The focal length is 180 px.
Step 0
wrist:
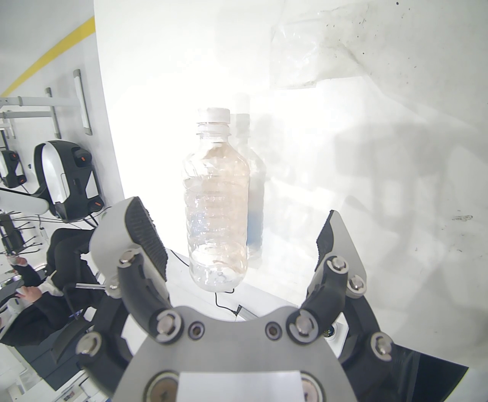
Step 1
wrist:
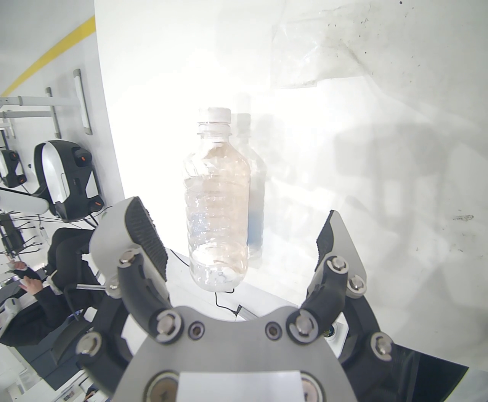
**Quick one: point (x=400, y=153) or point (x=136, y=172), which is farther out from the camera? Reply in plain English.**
Of point (x=136, y=172) and point (x=400, y=153), the one farther from the camera is point (x=136, y=172).

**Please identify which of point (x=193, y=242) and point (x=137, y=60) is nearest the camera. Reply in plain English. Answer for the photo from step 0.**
Looking at point (x=193, y=242) and point (x=137, y=60), what sits nearer the lens is point (x=193, y=242).

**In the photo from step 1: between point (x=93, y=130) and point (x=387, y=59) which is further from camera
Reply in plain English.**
Between point (x=93, y=130) and point (x=387, y=59), the more distant from the lens is point (x=93, y=130).

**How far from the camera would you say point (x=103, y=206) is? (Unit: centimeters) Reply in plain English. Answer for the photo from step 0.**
The range from the camera to point (x=103, y=206) is 165.2 cm.

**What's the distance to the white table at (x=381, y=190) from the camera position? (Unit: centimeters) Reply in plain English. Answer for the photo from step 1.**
Relative to the camera, the white table at (x=381, y=190) sits at a depth of 14.0 cm.

